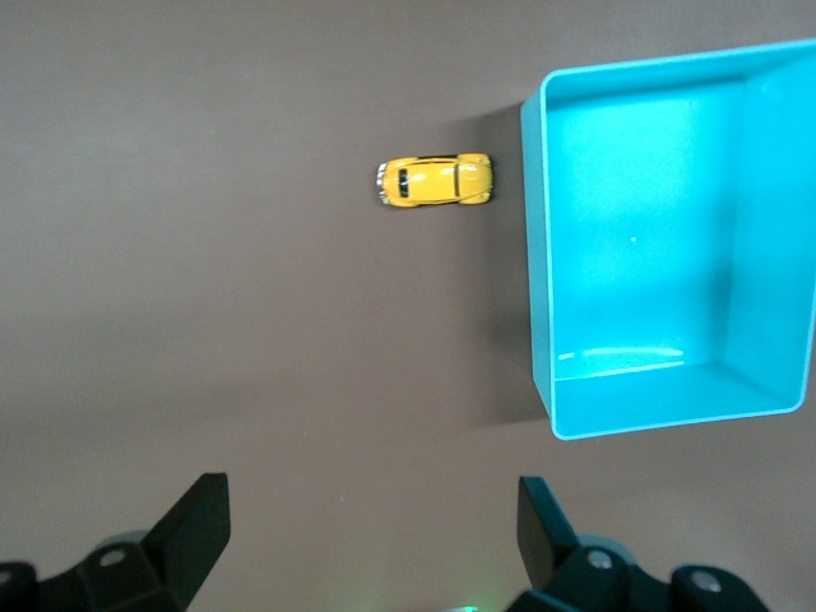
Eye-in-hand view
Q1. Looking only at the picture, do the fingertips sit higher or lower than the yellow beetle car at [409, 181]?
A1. In the picture, the fingertips appear lower than the yellow beetle car at [409, 181].

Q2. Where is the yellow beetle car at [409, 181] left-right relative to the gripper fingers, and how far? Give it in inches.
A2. The horizontal offset in the image from the tool tip to the yellow beetle car at [409, 181] is 0.5 inches to the right.

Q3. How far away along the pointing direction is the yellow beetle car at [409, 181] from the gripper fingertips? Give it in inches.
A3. Only counting the approach direction, the yellow beetle car at [409, 181] is forward of the fingertip plane by 12.3 inches.

